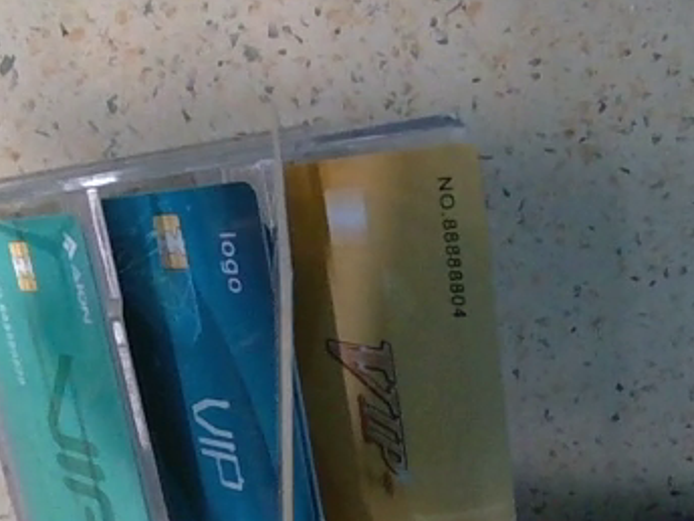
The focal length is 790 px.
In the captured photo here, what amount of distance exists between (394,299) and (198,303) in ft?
0.128

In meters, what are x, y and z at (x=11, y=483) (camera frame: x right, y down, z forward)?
(-0.091, 0.060, 0.202)

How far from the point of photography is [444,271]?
140 millimetres

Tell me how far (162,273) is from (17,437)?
70 millimetres

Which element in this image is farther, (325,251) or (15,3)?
(15,3)

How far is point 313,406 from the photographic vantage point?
16.5 cm

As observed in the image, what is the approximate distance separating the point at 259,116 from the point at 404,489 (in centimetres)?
9.5

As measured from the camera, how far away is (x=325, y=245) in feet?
0.504

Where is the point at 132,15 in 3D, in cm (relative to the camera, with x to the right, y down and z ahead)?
(-5.1, -5.7, 18.8)

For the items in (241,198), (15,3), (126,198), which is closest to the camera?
(241,198)

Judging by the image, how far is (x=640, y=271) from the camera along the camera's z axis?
20.8 centimetres

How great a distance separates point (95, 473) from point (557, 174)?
0.131 meters

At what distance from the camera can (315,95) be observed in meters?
0.195

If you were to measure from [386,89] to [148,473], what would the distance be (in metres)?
0.105

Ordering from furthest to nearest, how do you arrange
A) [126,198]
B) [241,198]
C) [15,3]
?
[15,3] → [126,198] → [241,198]

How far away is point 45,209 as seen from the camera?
0.155m

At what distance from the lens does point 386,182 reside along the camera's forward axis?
0.143m

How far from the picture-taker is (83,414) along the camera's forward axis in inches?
6.49

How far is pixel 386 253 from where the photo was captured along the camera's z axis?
14.6cm

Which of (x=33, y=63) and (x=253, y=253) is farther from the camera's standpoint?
(x=33, y=63)

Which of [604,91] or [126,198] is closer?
[126,198]

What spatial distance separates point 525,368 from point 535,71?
2.91 inches

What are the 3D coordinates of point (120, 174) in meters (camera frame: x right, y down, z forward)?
(-0.044, -0.017, 0.152)
